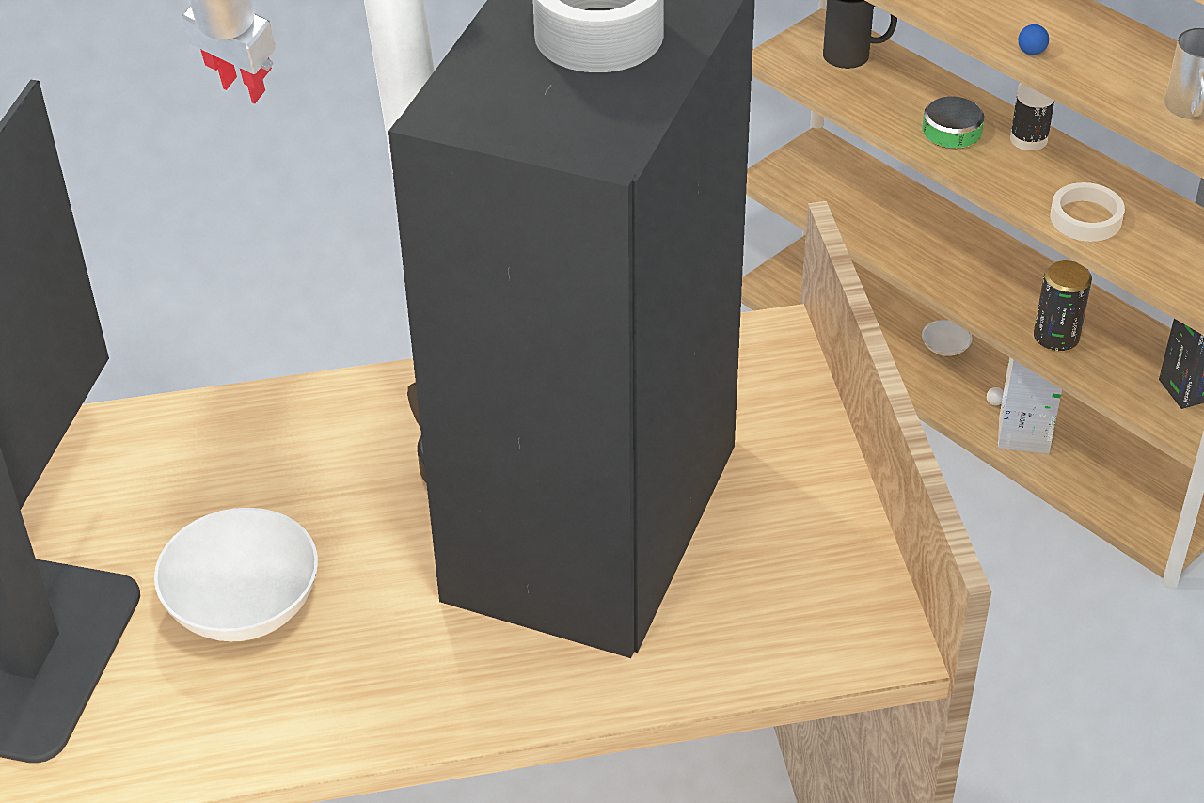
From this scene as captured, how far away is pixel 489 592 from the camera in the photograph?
6.274ft

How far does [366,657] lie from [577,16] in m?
0.657

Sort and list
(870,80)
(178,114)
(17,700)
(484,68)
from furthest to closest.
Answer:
(178,114) → (870,80) → (17,700) → (484,68)

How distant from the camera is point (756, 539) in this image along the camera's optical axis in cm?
200.3

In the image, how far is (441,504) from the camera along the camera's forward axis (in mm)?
1848

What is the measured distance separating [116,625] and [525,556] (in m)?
0.399

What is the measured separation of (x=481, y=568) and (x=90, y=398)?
1.537 m

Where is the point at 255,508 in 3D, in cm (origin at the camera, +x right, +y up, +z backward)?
(-33.3, -10.3, -196.8)

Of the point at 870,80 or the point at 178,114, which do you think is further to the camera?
the point at 178,114

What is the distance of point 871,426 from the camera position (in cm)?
203.1

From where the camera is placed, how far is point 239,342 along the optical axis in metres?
3.338

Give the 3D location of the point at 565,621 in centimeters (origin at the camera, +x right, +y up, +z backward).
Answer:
(-3.4, -20.4, -189.9)

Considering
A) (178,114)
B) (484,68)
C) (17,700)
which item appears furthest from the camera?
(178,114)

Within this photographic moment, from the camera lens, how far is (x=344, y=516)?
203.2 cm

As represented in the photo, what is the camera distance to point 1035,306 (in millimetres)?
3010

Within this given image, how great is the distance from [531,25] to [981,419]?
5.488ft

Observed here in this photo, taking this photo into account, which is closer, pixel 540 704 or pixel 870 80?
pixel 540 704

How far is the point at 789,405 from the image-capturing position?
2134mm

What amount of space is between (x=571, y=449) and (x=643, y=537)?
5.15 inches

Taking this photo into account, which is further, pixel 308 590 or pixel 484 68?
pixel 308 590

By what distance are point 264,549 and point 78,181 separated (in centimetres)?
185.2

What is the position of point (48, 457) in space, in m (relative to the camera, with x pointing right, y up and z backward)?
(-0.513, -0.052, -1.899)

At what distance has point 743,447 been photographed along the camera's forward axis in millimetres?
2092
